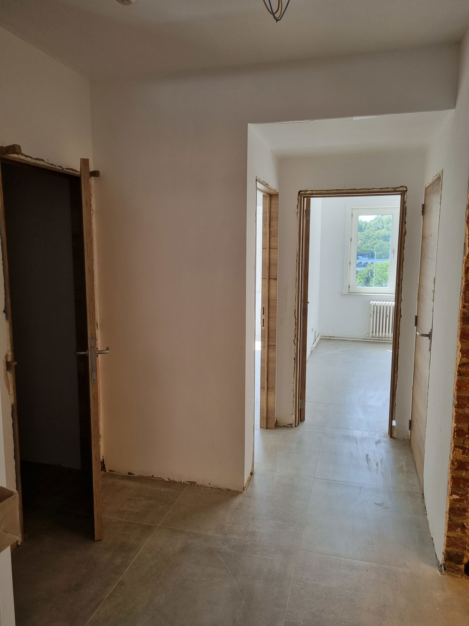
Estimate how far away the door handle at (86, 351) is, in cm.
252.1
